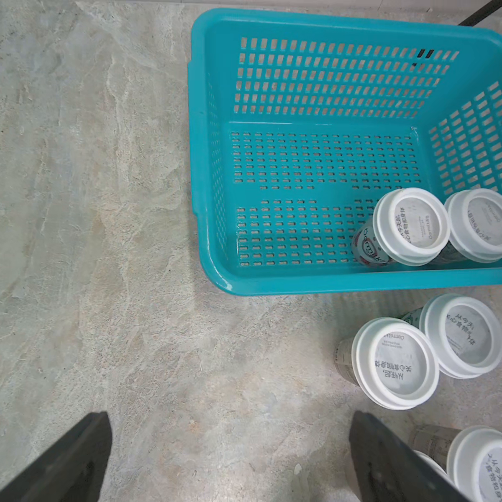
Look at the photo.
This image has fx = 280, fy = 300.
Which side of the gripper, left or right, faces toward the white-lidded yogurt cup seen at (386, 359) in the camera image?
(A) left
(B) right
-> (B) right
On a centred gripper, which side is a bumper pad against the white-lidded yogurt cup least needed, right or left?
(A) left
(B) right
-> (A) left
